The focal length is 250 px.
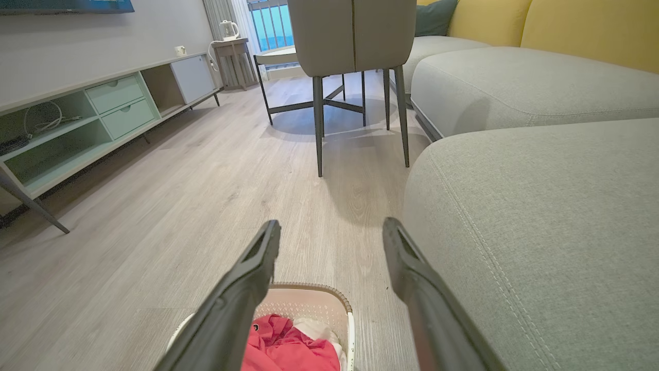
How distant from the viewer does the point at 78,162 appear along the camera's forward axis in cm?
128.8

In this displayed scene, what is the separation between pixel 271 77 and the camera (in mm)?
3344

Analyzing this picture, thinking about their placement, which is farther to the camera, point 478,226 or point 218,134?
point 218,134

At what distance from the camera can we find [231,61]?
2.861 m

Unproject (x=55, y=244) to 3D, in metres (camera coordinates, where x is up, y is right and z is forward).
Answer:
(-0.256, -1.129, 1.002)

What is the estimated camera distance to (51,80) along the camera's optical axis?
4.592ft

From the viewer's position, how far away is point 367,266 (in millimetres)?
687

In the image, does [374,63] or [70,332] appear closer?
[70,332]

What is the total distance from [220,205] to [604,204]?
43.34 inches

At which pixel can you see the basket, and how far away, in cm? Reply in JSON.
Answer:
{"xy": [309, 303], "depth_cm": 50.2}

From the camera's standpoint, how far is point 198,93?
2.291 metres

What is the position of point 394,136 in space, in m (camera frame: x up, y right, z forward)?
(0.250, 0.358, 1.382)

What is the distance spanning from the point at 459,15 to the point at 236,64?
228.1cm

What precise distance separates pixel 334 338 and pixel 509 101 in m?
0.711

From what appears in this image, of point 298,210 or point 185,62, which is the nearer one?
point 298,210

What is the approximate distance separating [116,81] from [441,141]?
1888mm

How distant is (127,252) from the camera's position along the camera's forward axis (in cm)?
88.9

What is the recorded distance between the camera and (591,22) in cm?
105.1
